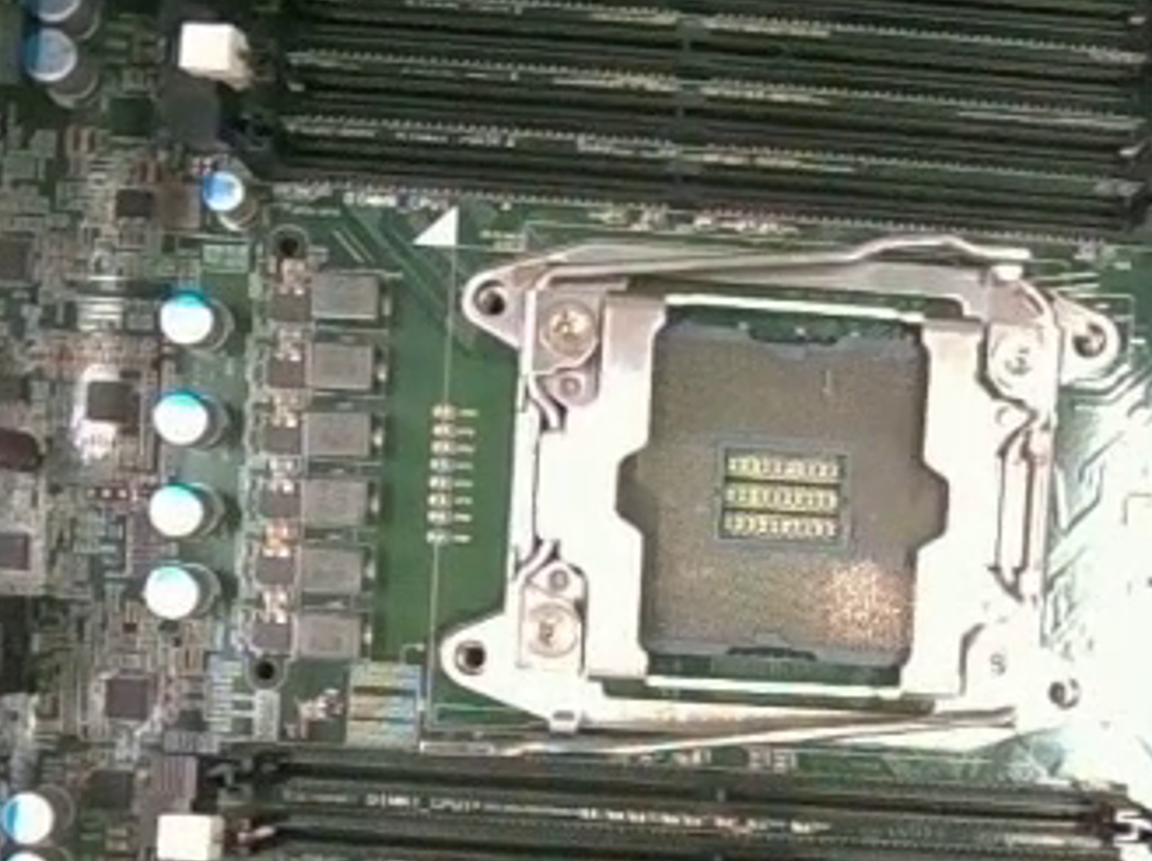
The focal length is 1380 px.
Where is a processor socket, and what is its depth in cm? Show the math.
Pixel: (782, 456)
Edges: (779, 257), (779, 715)
Span in pixels = 715 - 257 = 458 px
True span ≈ 7.2 cm
Depth = focal length * true span / span in pixels = 1380 * 7.2 / 458 = 21.7 cm
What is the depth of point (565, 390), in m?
0.215
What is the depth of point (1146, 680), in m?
0.223
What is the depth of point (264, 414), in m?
0.216
